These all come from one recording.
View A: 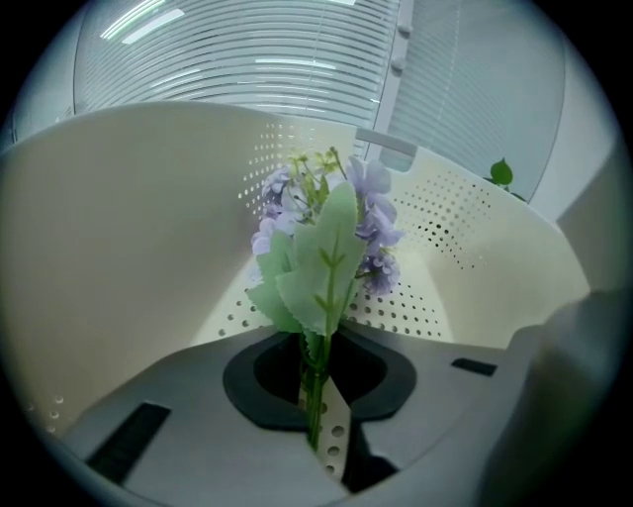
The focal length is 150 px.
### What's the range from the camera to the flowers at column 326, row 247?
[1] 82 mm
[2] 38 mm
1

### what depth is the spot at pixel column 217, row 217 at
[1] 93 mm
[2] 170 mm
1

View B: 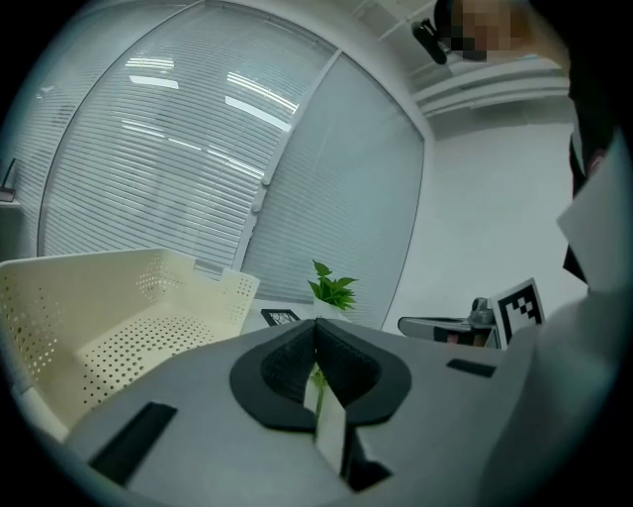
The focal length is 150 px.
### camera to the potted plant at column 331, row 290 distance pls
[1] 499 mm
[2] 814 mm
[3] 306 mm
1

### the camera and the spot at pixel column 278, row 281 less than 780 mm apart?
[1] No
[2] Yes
2

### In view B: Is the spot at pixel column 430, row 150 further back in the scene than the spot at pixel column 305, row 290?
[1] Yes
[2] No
1

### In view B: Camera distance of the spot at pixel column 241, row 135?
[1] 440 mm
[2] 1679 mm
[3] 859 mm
1

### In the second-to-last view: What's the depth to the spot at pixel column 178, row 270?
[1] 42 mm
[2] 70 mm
2

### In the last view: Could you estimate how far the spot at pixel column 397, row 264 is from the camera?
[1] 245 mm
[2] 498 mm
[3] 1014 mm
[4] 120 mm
3

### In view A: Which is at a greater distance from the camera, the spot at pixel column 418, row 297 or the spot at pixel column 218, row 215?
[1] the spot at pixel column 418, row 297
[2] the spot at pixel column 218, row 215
1

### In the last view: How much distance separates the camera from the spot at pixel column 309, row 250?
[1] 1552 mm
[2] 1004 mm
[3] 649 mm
3

